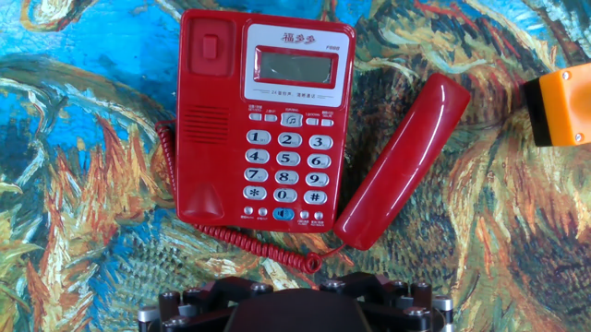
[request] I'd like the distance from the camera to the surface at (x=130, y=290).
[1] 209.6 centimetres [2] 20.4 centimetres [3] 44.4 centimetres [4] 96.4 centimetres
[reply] 3
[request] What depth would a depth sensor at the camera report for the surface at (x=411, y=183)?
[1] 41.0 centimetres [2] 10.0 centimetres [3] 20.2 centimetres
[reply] 1
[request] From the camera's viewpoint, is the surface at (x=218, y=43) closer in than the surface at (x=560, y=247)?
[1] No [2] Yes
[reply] 2
